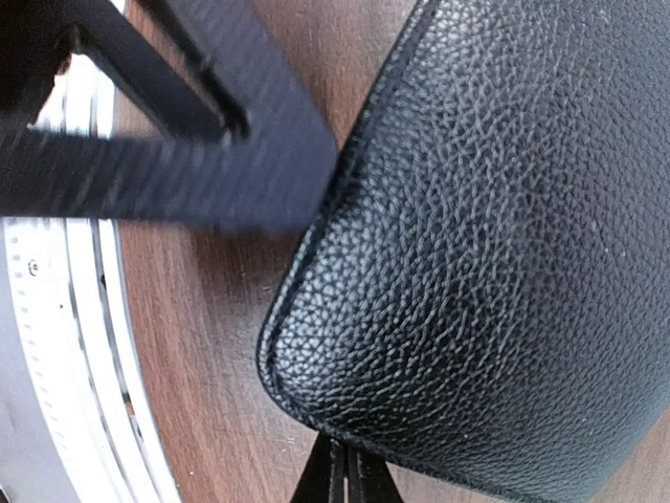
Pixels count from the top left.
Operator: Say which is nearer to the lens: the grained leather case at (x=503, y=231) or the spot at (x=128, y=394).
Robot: grained leather case at (x=503, y=231)
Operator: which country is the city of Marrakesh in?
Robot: Marrakesh is in Morocco.
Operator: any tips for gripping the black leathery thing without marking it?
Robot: Use a gentle, even grip and avoid dragging the finger edges across the grain.
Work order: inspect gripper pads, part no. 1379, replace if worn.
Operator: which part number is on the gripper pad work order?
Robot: The part number is 1379.
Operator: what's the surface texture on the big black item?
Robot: pebbled, leather-like grain
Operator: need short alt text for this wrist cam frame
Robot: Black grained item beside gripper, brown wood-look surface
